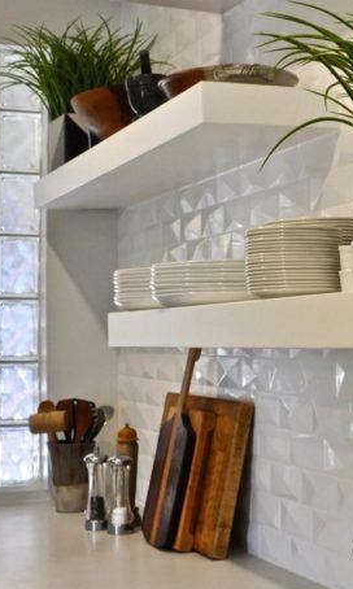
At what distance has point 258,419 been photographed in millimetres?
2445

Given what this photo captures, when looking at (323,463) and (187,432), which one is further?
(187,432)

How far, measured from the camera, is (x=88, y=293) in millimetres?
3457

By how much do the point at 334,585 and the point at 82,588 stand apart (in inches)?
20.3

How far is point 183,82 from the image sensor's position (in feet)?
7.00

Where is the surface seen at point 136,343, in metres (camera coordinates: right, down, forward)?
(-0.09, 0.11, 2.39)

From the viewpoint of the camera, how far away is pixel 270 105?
1.96 m

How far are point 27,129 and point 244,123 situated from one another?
167cm

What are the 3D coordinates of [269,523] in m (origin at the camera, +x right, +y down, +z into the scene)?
(0.21, 0.52, 2.40)

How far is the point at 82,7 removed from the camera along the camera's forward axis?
11.4ft

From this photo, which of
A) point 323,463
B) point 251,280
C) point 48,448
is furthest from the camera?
point 48,448

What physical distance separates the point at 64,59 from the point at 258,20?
2.62ft

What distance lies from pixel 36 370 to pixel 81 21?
1.15 meters

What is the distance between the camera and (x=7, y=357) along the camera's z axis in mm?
3395

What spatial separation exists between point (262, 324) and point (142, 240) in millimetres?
1563

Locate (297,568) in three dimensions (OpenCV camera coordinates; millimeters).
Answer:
(262, 591, 2265)

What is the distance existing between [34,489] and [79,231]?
84 centimetres

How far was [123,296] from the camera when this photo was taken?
2.45 metres

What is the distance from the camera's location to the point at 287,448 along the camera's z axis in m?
2.30

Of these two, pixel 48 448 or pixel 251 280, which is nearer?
pixel 251 280

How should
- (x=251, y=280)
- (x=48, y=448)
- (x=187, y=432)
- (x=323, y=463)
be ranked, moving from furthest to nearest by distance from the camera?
(x=48, y=448) → (x=187, y=432) → (x=323, y=463) → (x=251, y=280)

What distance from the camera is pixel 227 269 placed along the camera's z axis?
203cm

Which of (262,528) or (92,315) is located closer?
(262,528)
